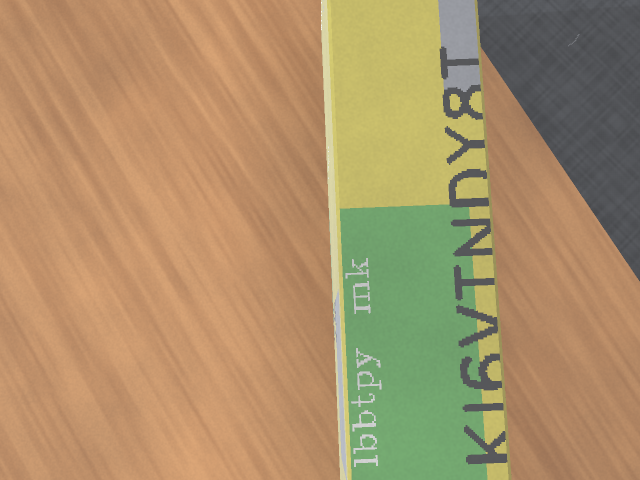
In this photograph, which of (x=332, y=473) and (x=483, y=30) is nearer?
(x=332, y=473)

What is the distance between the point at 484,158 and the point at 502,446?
2.46 inches

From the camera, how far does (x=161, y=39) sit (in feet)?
0.92

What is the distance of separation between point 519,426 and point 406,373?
0.10 meters

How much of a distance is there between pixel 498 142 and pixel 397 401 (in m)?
0.13

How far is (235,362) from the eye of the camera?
266 millimetres

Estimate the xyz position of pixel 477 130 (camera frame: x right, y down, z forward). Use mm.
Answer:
(35, -24, 182)

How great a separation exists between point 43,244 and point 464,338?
0.16 m

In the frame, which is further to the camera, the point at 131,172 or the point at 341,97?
the point at 131,172

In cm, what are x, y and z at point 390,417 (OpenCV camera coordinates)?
(1.5, 3.8, 17.3)

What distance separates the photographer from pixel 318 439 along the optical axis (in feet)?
0.86

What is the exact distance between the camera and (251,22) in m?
0.28

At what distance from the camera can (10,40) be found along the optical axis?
11.09 inches

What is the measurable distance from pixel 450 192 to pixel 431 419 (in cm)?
4.9

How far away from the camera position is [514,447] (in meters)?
0.26

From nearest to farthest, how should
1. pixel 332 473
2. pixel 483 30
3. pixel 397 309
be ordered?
pixel 397 309, pixel 332 473, pixel 483 30

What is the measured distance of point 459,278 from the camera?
0.582 ft

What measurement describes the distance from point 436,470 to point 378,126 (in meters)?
0.07

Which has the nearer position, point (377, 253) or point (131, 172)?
point (377, 253)

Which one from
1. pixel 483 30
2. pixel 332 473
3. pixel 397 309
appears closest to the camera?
pixel 397 309

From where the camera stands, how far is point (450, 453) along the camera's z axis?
17.2cm

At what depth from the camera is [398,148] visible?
0.18 meters

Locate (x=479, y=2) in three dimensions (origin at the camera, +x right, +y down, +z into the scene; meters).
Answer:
(0.056, -0.083, 0.285)
